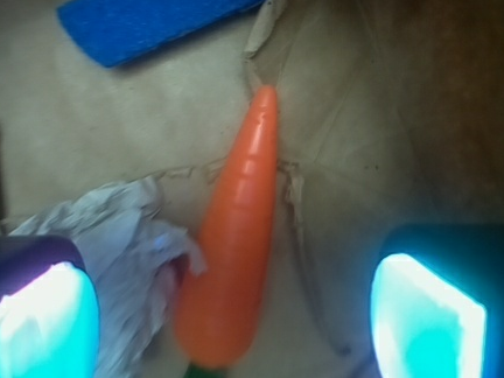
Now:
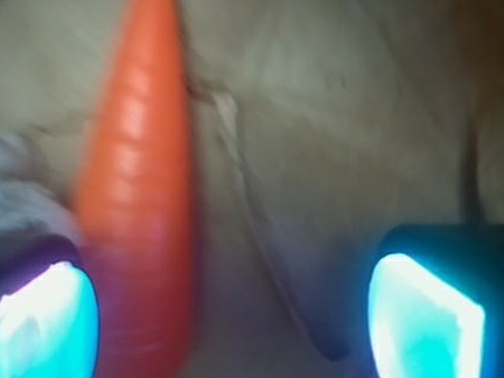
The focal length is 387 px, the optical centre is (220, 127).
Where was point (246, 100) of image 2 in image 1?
[308, 174]
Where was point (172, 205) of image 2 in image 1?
[258, 247]
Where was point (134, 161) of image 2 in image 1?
[239, 217]
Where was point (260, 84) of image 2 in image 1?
[320, 164]
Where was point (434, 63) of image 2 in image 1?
[443, 164]
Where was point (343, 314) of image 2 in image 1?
[352, 326]
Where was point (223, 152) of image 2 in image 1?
[288, 208]
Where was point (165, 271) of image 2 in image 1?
[249, 288]
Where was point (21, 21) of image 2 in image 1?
[156, 95]
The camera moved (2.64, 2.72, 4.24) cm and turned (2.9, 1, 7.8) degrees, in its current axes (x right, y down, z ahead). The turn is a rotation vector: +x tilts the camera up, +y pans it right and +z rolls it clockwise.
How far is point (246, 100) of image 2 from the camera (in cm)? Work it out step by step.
Same point in image 1: (308, 174)
Lens distortion: small
With the camera's turn undone = (308, 174) rotated by (-2.9, -1, -7.8) degrees = (308, 182)
Parallax in y = 182 - 100 = 82 px
Pixels from centre = 182 - 127 = 55 px
Depth = (focal length * move down - pixels from centre * move ahead) / parallax = (387 * 2.72 - 55 * 4.24) / 82 = (1052.64 - 233.2) / 82 = 819.44 / 82 = 10.0 cm
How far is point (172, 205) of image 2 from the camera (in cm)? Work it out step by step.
Same point in image 1: (258, 247)
Lens distortion: small
With the camera's turn undone = (258, 247) rotated by (-2.9, -1, -7.8) degrees = (269, 263)
Parallax in x = 269 - 172 = 97 px
Pixels from centre = 269 - 220 = 49 px
Depth = (focal length * move right - pixels from centre * move ahead) / parallax = (387 * 2.64 - 49 * 4.24) / 97 = (1021.68 - 207.76) / 97 = 813.92 / 97 = 8.4 cm
